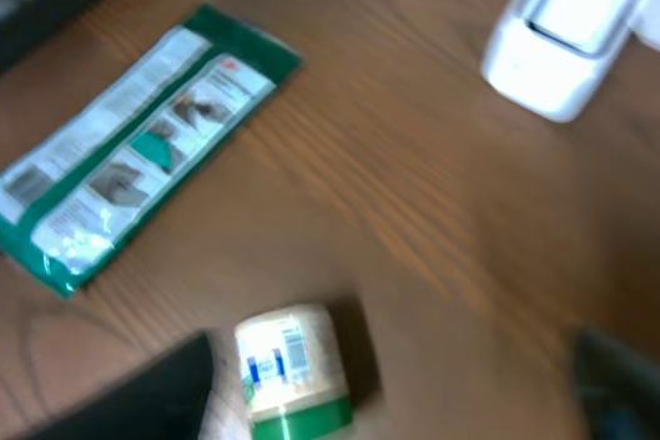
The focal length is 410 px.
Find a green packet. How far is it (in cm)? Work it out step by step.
Pixel: (79, 196)
Endpoints: (13, 257), (245, 25)
Apparent size = √((245 − 13)² + (257 − 25)²) = 328 px
Real size ≈ 30.3 cm
Distance = focal length × real size ÷ apparent size = 410 × 30.3 ÷ 328 = 37.9 cm
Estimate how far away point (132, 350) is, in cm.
31.7
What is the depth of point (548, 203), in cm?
36.1
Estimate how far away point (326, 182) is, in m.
0.370
